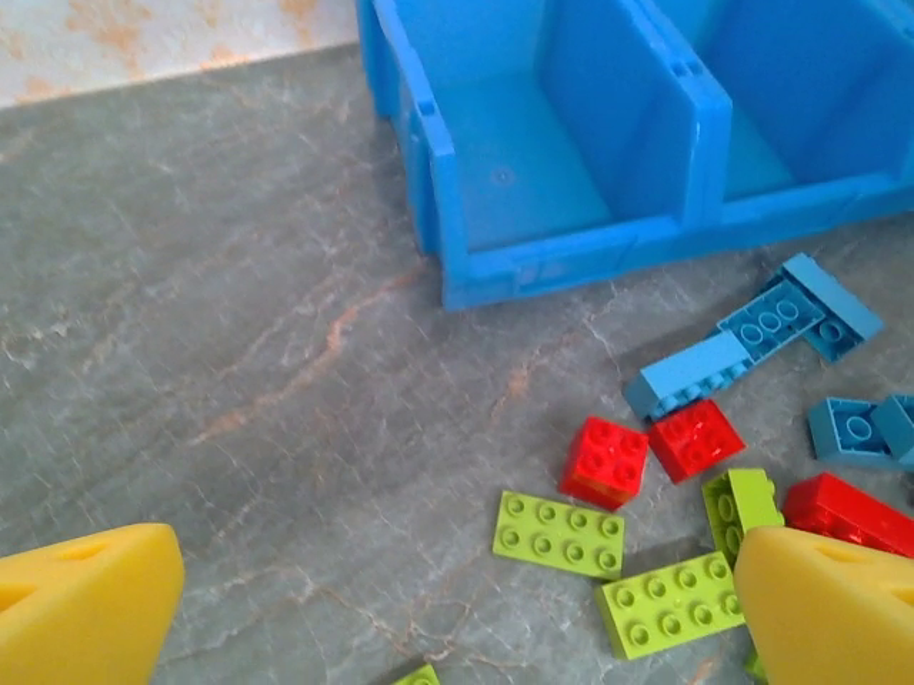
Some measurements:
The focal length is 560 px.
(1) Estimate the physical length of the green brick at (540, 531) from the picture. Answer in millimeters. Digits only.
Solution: 63
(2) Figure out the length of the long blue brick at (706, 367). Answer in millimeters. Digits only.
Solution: 71
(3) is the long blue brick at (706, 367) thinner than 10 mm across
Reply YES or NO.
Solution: NO.
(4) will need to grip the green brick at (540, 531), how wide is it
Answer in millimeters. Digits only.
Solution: 31
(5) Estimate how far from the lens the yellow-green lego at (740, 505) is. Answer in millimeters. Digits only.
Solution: 270
